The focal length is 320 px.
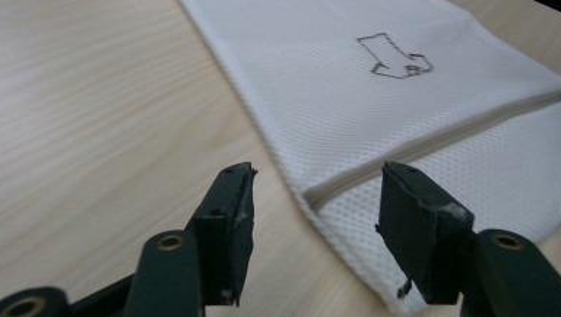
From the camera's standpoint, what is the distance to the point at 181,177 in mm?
174

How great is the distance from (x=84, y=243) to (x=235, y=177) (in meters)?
0.100

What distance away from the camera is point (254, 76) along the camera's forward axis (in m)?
0.241

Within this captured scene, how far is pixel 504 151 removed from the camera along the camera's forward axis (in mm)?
214

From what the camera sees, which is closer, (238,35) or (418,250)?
(418,250)

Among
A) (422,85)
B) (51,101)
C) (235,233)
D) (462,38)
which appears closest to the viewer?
(235,233)

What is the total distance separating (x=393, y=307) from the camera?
14.3cm

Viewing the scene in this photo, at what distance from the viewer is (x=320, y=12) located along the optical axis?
12.64 inches

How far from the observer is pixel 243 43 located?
0.869 feet

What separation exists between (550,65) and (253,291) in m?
0.391

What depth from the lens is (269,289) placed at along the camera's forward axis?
14.3 centimetres

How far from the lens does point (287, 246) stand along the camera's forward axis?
0.519 ft

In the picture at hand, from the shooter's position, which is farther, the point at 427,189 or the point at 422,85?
the point at 422,85

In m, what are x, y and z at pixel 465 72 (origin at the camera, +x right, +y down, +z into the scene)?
(0.174, -0.081, 0.292)

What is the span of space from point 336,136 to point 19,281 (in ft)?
0.585

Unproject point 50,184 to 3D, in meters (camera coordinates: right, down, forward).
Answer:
(-0.114, 0.013, 0.160)

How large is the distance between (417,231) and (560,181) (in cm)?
20.8

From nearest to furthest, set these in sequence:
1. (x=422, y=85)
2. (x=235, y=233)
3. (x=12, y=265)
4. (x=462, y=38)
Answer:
(x=235, y=233)
(x=12, y=265)
(x=422, y=85)
(x=462, y=38)

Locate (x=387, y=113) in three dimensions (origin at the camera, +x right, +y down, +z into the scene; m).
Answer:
(0.082, -0.034, 0.239)

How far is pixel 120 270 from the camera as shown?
5.46 inches

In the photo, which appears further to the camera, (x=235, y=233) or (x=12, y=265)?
(x=12, y=265)

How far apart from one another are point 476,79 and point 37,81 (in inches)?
13.60

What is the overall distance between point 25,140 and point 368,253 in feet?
0.623
